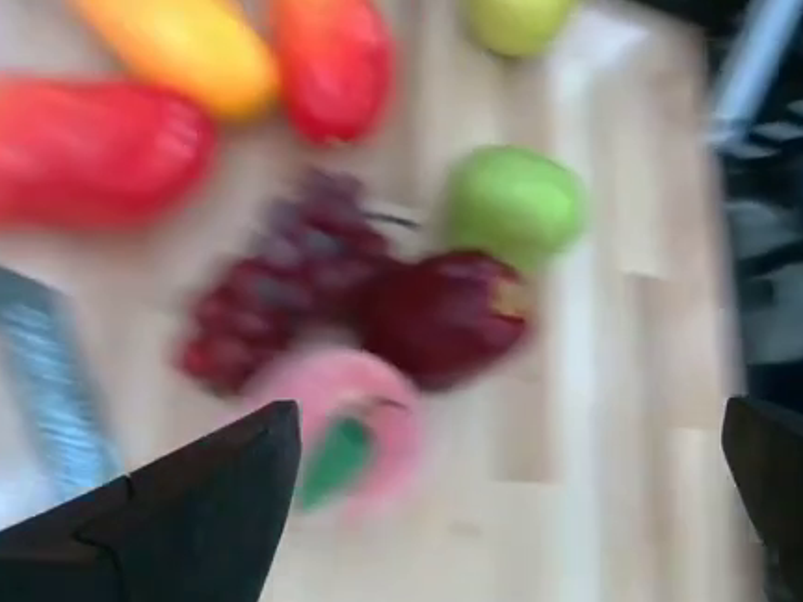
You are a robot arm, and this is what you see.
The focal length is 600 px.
* **the apple at (515, 194) side relative to gripper (left/right):** right
* **the apple at (515, 194) up/down offset (gripper frame) (cm; use signs: + is down):** -1.1
* **fingers to the apple at (515, 194) forward along the gripper's pointing direction (cm):** 22.1
